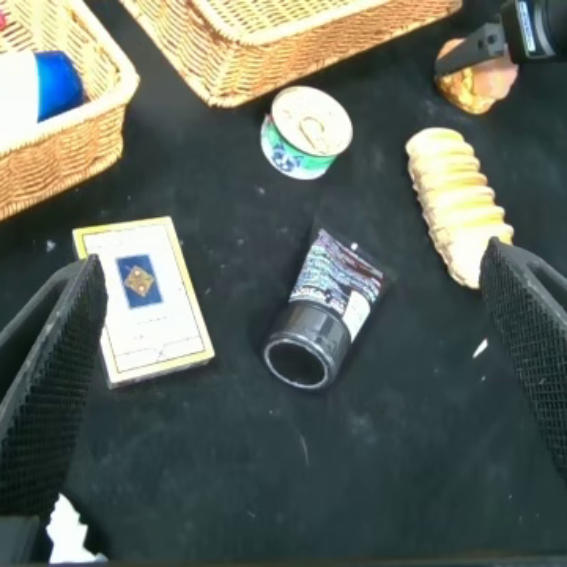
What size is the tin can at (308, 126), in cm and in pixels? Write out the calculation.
Actual span ≈ 7.0 cm
Edges: (285, 174), (326, 93)
Apparent span = √((326 − 285)² + (174 − 93)²) = 91 px
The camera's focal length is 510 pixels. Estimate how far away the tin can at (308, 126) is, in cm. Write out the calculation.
Distance from the camera = focal length × actual span ÷ apparent span = 510 × 7.0 ÷ 91 = 39.2 cm
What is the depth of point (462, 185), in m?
0.406
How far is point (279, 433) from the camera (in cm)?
30.6
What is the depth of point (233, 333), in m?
0.326
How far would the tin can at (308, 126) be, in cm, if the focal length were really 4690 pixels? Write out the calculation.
Distance from the camera = focal length × actual span ÷ apparent span = 4690 × 7.0 ÷ 91 = 360.8 cm
